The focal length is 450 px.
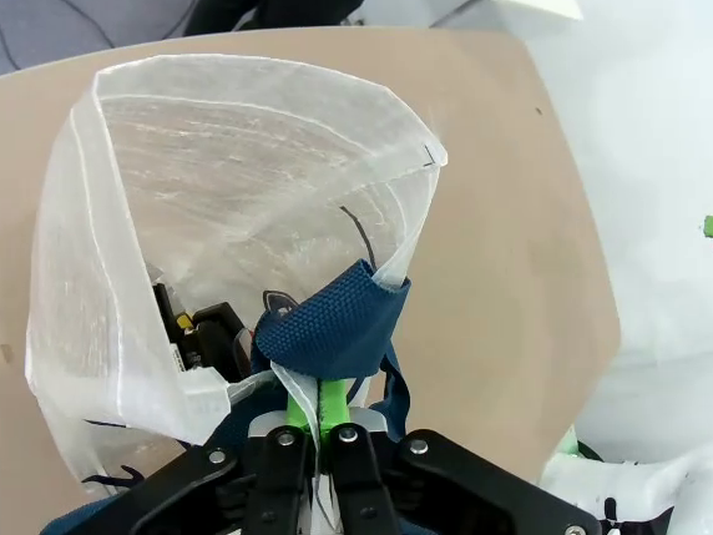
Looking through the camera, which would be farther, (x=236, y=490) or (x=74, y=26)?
(x=74, y=26)

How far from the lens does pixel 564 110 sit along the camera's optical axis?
117.9cm

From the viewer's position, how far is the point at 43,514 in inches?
8.26

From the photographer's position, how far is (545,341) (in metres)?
0.551

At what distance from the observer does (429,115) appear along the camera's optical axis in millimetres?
482

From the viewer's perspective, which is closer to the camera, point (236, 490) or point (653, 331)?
point (236, 490)

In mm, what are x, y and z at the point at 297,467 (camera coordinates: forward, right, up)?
(96, -14, -46)

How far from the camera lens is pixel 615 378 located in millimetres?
1262

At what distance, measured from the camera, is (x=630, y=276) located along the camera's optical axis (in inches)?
45.88

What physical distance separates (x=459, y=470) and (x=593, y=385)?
657 millimetres

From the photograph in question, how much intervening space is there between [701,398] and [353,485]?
4.760 feet

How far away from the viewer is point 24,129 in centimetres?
24.3

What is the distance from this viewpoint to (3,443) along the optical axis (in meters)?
0.206

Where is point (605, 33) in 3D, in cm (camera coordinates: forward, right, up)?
(101.1, 69.5, 65.9)

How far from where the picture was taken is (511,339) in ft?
1.663

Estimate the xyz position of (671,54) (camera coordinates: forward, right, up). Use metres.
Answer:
(0.894, 0.833, 0.570)

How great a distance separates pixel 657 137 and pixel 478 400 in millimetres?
1006

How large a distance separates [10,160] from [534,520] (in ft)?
1.104

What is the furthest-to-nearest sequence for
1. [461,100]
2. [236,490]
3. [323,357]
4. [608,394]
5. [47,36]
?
1. [608,394]
2. [47,36]
3. [461,100]
4. [323,357]
5. [236,490]

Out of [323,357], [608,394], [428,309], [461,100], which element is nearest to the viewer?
[323,357]

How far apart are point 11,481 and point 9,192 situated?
0.620ft

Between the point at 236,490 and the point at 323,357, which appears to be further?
the point at 323,357

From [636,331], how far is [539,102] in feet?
2.925
